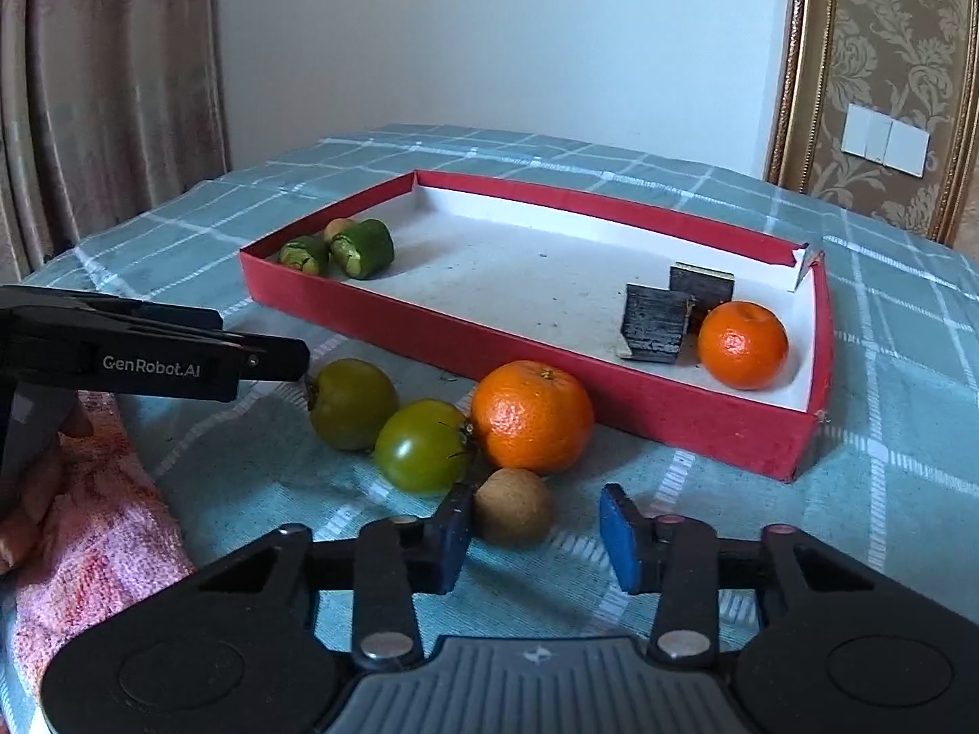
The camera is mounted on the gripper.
Query: In comparison with the red shallow box at <501, 270>, is the green fruit at <351, 396> positioned left or right in the photo?
Result: left
Query: In the photo, is the orange at <532, 414> right or left of the green fruit at <351, 396>?
Result: right
Query: Does the orange at <532, 414> stay within the width that fits between gripper fingers opened to 0.019 metres?
Result: no
Query: To get to the orange at <532, 414>, does the red shallow box at <501, 270> need to travel up or down in the frame?
Result: down
Query: Please state whether the red shallow box at <501, 270> is down or up from the green fruit at <351, 396> in the image frame.
Result: up
